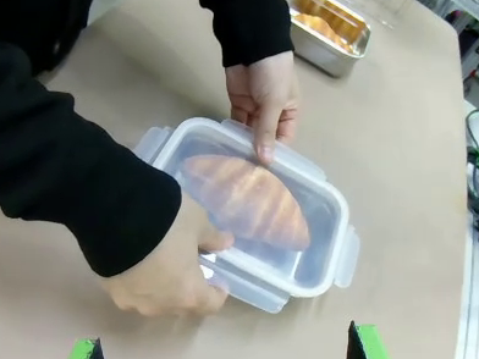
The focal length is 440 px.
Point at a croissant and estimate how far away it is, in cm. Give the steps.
Pixel: (247, 199)
Edges: (188, 159), (309, 242)
Apparent span = √((309 - 188)² + (242 - 159)²) = 147 px
Real span ≈ 14.4 cm
Distance = focal length × real span / apparent span = 440 × 14.4 / 147 = 43.1 cm
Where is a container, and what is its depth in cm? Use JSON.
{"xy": [263, 274], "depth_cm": 37.7}
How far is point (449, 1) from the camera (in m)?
1.65
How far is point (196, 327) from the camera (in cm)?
39.4
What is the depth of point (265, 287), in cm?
38.5
